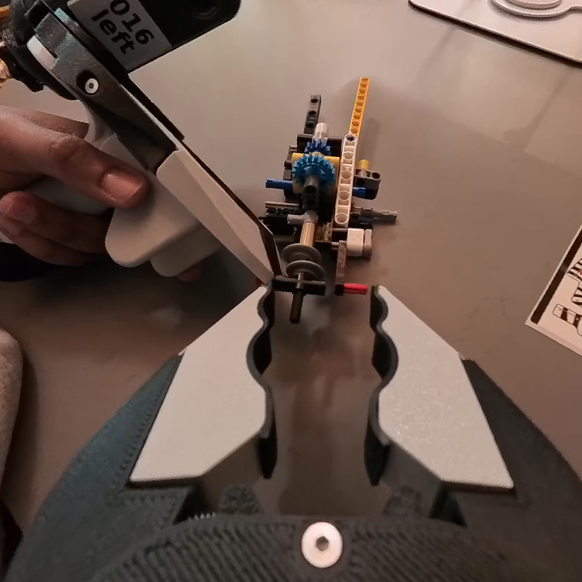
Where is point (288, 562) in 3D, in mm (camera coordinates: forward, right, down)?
(45, 0, 40)

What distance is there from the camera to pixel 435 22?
361mm

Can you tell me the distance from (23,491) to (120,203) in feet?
0.44

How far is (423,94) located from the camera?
29.4 centimetres

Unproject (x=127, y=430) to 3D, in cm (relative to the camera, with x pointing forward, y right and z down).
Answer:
(7.3, -3.5, 3.1)

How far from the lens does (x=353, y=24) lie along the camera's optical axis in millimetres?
368

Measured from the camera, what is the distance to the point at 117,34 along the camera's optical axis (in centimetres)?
19.5

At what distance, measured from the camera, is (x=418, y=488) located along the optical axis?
6.1 centimetres

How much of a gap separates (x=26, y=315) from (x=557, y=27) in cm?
52.1

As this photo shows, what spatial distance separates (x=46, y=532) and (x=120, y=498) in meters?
0.01

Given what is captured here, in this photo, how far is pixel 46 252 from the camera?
0.19 meters

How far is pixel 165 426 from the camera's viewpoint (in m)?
0.07

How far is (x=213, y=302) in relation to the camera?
7.82 inches

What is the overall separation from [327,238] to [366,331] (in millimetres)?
55

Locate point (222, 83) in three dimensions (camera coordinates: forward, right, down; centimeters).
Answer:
(32.3, -5.8, -18.4)

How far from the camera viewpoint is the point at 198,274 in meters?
0.20
